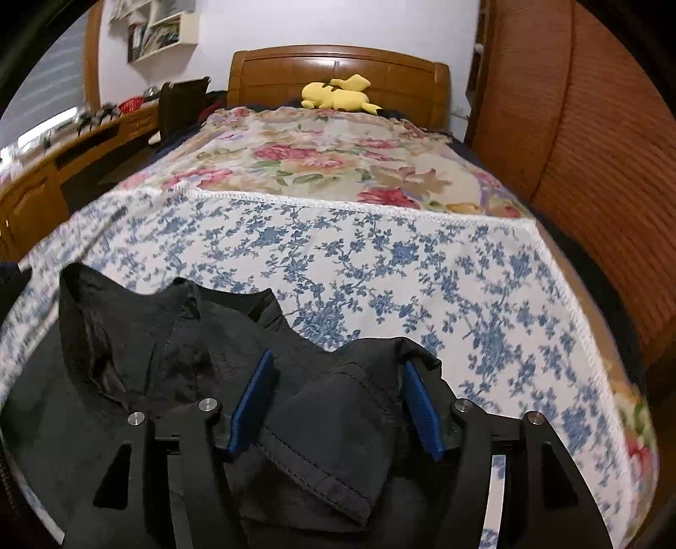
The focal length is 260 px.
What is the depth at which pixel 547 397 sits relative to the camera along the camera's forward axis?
0.24 metres

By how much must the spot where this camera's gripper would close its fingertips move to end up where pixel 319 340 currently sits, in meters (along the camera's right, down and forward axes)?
(-0.023, 0.031, 0.181)

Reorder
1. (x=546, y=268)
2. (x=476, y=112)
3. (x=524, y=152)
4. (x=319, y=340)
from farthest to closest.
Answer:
(x=476, y=112), (x=524, y=152), (x=546, y=268), (x=319, y=340)

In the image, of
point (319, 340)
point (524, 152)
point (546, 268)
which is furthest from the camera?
point (524, 152)

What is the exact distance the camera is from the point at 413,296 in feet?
1.22

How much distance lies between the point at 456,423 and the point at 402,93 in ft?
5.87

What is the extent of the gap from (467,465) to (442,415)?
2.3 centimetres

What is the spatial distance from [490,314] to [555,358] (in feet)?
0.44

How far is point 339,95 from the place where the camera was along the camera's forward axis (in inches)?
48.01

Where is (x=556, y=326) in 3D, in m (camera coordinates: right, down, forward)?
(0.364, 0.071, 0.318)

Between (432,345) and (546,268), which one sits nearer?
(432,345)

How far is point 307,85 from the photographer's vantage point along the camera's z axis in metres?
1.24

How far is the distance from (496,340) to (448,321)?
0.258ft

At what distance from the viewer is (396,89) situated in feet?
4.22

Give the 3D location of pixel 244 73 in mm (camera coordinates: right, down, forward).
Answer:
(-618, -1401, 1238)

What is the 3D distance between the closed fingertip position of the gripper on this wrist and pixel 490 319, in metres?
0.31

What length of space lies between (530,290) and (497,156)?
972 millimetres

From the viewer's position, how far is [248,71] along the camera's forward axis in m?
1.23

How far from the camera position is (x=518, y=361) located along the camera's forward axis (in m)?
0.29

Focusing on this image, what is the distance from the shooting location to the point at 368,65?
1204mm

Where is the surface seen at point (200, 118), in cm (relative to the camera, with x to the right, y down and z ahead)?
(-73.8, -89.4, 106.1)

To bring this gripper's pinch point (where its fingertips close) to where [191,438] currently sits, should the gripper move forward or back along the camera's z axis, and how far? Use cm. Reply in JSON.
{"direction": "back", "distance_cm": 7.4}

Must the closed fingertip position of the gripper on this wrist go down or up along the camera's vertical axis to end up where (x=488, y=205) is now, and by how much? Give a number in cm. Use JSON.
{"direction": "up", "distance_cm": 23.8}

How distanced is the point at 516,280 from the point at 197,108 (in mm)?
1508

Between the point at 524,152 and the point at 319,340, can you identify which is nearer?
the point at 319,340

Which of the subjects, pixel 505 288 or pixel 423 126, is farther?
pixel 423 126

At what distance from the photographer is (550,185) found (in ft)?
2.08
